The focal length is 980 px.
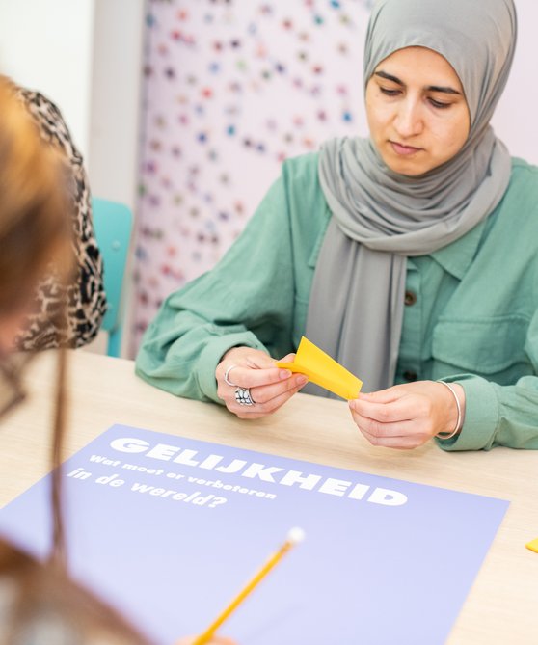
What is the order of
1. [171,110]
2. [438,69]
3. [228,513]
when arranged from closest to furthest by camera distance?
[228,513], [438,69], [171,110]

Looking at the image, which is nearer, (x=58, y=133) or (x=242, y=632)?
(x=242, y=632)

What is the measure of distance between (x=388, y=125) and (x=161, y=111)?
188 cm

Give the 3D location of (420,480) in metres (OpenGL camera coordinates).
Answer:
(0.22, -0.23, -1.42)

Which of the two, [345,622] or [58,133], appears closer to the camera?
[345,622]

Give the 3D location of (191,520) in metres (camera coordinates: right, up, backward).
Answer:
(-0.10, -0.25, -1.24)

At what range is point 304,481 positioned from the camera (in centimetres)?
137

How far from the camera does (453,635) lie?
105 cm

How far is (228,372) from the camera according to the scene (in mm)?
1570

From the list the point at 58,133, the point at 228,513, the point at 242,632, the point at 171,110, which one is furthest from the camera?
the point at 171,110

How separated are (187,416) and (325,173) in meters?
0.63

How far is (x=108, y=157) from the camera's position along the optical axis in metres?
3.43

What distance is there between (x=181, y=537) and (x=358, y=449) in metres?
0.40

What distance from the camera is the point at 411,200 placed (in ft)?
6.32

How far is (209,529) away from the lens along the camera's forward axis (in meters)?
1.21

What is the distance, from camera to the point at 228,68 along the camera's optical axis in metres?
3.37

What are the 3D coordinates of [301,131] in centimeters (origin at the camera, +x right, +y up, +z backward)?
(11, 64, -331)

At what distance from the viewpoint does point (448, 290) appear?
74.7 inches

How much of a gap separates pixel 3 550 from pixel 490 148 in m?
1.52

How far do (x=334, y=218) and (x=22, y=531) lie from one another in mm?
988

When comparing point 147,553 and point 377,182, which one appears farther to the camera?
point 377,182

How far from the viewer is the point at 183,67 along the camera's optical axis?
3441 millimetres

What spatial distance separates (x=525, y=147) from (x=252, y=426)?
1.78 metres
